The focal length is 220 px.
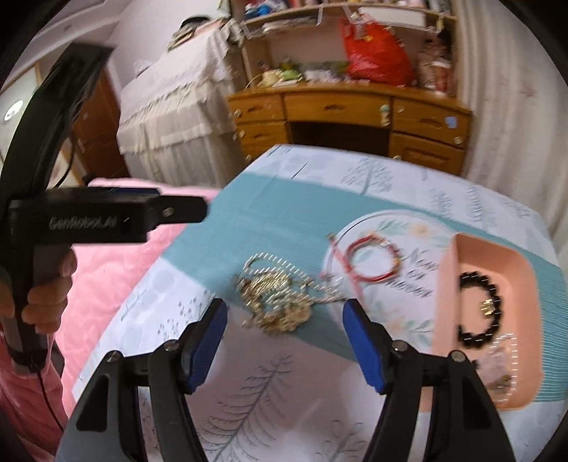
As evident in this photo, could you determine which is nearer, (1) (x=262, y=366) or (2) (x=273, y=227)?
(1) (x=262, y=366)

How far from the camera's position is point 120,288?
442 mm

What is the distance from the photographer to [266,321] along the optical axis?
0.202 metres

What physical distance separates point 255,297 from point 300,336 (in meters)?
0.064

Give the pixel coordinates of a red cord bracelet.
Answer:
(369, 263)

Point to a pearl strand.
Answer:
(277, 298)

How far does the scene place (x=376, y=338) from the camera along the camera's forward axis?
0.080m

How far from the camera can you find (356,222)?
27.3 centimetres

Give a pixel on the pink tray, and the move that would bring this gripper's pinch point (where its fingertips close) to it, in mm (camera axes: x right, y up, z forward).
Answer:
(447, 284), offset (153, -1, 33)

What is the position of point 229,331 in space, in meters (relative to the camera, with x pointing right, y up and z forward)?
(-0.057, -0.089, 0.204)

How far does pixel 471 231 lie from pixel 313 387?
28.8 cm

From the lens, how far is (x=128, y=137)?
4.766ft

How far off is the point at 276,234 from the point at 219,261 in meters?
0.082

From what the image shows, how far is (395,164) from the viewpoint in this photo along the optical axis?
35.6 centimetres

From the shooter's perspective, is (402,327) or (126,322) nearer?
(402,327)

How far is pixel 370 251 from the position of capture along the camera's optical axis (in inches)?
9.40

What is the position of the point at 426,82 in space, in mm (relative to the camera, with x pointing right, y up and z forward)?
(739, 845, 711)

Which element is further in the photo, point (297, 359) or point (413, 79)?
point (413, 79)

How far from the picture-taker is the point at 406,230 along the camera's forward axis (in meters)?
0.249

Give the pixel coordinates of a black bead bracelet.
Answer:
(479, 309)

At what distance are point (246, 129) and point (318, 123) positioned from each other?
40.8 cm
